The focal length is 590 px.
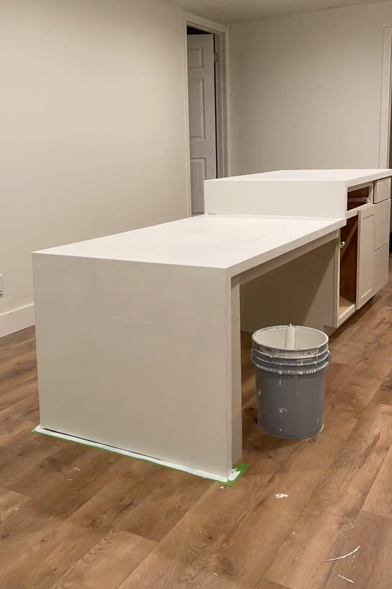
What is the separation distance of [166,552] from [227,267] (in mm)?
785

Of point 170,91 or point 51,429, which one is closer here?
point 51,429

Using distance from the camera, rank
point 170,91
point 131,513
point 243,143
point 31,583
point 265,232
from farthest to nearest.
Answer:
1. point 243,143
2. point 170,91
3. point 265,232
4. point 131,513
5. point 31,583

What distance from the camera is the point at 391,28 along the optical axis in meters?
5.06

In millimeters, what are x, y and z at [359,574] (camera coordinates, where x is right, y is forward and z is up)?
(387, 1388, -662)

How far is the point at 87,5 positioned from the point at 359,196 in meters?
2.18

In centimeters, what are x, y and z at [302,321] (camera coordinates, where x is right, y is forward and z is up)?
(56, 307, -14)

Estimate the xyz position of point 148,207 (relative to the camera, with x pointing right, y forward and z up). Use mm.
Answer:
(-379, 4691, 695)

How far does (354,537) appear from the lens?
152 centimetres

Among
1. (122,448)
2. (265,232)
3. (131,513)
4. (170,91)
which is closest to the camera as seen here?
(131,513)

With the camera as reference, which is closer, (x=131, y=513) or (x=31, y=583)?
(x=31, y=583)

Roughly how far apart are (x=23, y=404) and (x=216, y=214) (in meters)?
1.37

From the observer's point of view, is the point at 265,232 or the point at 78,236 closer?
the point at 265,232

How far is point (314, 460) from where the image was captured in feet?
6.34

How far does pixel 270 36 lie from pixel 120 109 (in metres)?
2.10

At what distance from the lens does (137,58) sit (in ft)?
14.5

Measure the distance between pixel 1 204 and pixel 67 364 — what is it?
1630 mm

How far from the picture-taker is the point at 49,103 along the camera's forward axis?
363cm

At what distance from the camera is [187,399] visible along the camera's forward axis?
6.06 ft

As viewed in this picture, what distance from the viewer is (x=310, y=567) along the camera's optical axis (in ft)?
4.63

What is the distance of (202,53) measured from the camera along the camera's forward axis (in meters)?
5.53

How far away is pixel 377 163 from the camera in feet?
17.7

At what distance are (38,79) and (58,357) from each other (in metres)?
2.15
